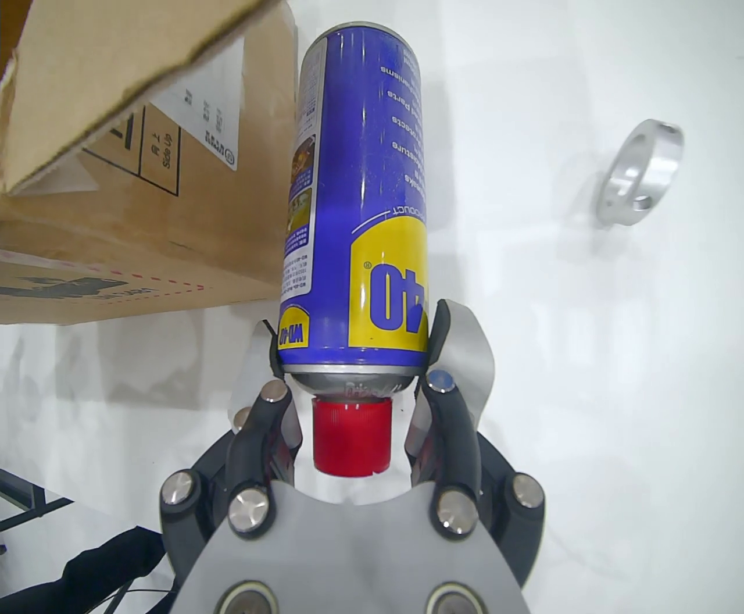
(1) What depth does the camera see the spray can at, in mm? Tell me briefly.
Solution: Estimated at 101 mm.
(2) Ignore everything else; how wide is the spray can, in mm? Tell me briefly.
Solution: Just about 54 mm.
